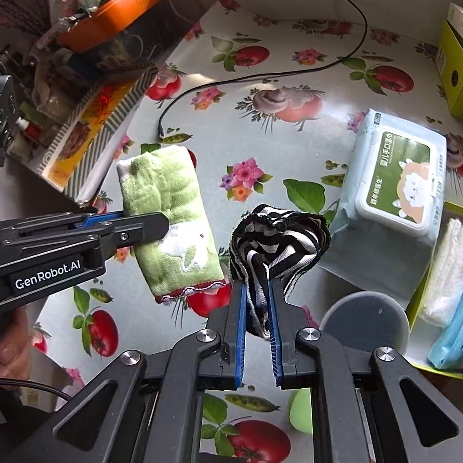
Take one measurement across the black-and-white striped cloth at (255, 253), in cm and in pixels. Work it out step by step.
Real size ≈ 4.1 cm
Endpoints: (231, 238), (296, 280)
Size in the image = √((296 − 231)² + (280 − 238)²) = 77 px
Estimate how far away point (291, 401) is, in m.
0.193
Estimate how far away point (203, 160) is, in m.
0.312
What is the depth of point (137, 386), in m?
0.054
